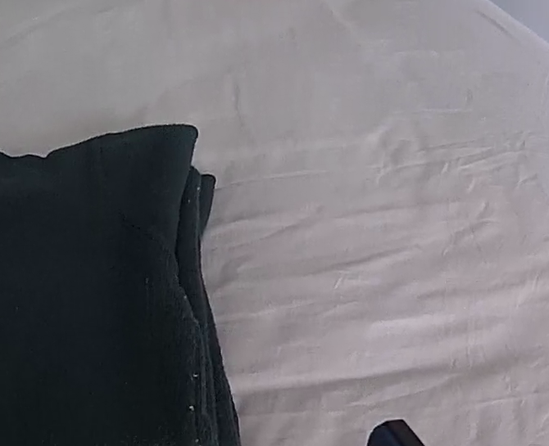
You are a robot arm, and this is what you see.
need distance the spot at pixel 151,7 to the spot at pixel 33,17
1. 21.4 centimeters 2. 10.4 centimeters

1

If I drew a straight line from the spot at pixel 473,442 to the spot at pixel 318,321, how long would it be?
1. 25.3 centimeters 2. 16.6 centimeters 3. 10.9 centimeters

3

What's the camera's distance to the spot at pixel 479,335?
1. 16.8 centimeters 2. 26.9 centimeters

2

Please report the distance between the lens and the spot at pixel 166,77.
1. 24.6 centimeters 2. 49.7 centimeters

2

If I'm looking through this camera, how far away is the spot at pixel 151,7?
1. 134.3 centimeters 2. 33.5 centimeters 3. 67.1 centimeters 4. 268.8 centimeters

3

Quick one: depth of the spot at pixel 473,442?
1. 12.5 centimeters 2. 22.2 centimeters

2

